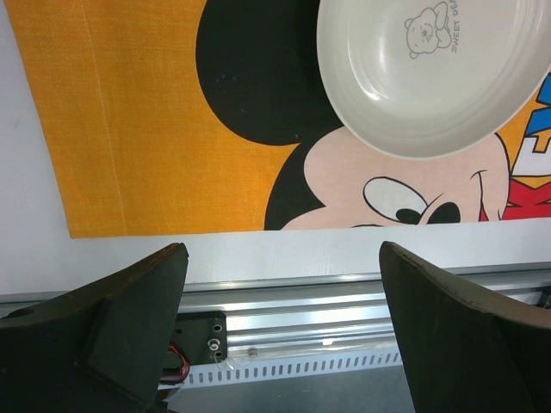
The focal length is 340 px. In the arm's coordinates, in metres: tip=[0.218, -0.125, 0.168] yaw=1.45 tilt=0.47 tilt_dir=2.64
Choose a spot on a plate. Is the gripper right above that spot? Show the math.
Plate: at (425, 77)
Spot straight below the gripper: (250, 155)
Gap right in the image ~ 0.148 m
Gap up in the image ~ 0.060 m
Image right, in the arm's axes = (cos(yaw), sin(yaw)) = (cos(1.45), sin(1.45)) = (0.121, 0.993)
Image up, in the arm's axes = (-sin(yaw), cos(yaw)) = (-0.993, 0.121)
Move = gap right * image right + gap up * image up = 0.148 * (0.121, 0.993) + 0.060 * (-0.993, 0.121) = (-0.042, 0.154) m
Goal = tip + move = (0.218, -0.125) + (-0.042, 0.154) = (0.176, 0.029) m
Length of the move = sqrt((-0.042)**2 + 0.154**2) = 0.160 m
Lined up (within 0.02 m)? 0.160 >= 0.02, so no
